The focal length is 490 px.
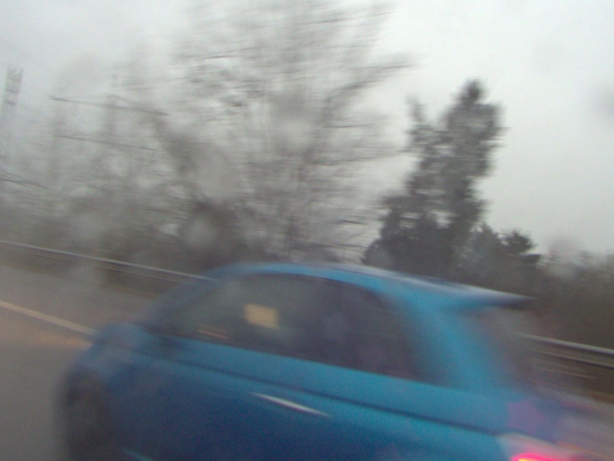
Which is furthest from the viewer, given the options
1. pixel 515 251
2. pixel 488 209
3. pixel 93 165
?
pixel 515 251

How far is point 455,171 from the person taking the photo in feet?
124

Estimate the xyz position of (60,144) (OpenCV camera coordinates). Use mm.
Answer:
(-13328, -4438, 27515)

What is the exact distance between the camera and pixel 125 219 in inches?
907

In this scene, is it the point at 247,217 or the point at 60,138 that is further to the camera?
the point at 60,138

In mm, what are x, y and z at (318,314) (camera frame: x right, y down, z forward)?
(62, 403, 2409)

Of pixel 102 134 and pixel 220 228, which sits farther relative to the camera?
pixel 102 134

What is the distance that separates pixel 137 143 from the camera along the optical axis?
27520 mm

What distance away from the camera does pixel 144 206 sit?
2376cm

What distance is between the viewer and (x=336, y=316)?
7.34 ft

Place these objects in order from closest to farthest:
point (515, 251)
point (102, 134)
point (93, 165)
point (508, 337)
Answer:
point (508, 337), point (102, 134), point (93, 165), point (515, 251)

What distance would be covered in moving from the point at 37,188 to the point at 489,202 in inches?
1307

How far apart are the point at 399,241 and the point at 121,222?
74.3 ft

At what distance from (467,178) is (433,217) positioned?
7.88m

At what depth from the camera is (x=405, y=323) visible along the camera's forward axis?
7.67ft

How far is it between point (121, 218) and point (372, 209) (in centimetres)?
1294

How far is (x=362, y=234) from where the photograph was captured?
25.4 m

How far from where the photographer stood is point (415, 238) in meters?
37.8

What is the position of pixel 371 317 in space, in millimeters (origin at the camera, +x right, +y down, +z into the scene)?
(294, 378, 2168)

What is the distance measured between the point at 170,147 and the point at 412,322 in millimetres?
20430

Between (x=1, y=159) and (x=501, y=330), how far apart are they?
100ft

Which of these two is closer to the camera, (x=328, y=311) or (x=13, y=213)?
(x=328, y=311)

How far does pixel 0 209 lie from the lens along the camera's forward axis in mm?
25775
